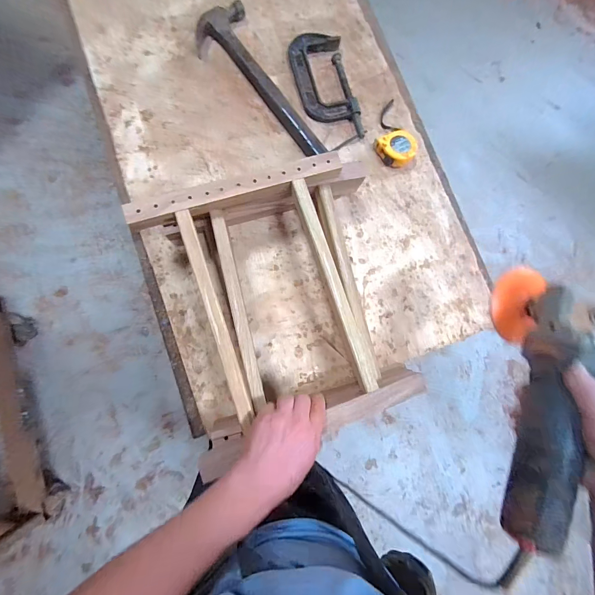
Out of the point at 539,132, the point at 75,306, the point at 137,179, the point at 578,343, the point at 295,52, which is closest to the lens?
the point at 578,343

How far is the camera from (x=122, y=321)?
1207 millimetres

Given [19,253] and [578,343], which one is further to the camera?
[19,253]

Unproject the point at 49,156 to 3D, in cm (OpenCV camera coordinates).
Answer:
(-93.5, -53.2, 119.3)

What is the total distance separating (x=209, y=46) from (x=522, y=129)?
1.519 m

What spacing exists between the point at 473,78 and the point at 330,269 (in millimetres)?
1668

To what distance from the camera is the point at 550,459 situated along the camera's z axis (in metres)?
0.313

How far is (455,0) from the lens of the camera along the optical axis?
1612 millimetres

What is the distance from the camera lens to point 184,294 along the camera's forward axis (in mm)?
547

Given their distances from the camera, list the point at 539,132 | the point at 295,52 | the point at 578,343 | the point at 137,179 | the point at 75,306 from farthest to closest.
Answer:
the point at 539,132, the point at 75,306, the point at 295,52, the point at 137,179, the point at 578,343

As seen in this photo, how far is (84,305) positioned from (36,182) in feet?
1.661

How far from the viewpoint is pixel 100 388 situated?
1.191 metres

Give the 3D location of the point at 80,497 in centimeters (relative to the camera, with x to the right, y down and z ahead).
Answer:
(-75.0, 69.3, 109.3)

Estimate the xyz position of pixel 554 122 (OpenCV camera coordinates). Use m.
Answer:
(1.207, -0.819, 1.483)

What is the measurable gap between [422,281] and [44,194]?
1.406 meters

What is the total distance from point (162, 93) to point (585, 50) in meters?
2.147

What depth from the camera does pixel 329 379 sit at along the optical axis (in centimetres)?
55.7

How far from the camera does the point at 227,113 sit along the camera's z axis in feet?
2.002

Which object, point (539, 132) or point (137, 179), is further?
point (539, 132)

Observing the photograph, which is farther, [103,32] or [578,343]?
[103,32]

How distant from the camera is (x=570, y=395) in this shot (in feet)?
1.002

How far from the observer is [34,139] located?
3.929 ft

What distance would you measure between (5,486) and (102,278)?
2.470 feet
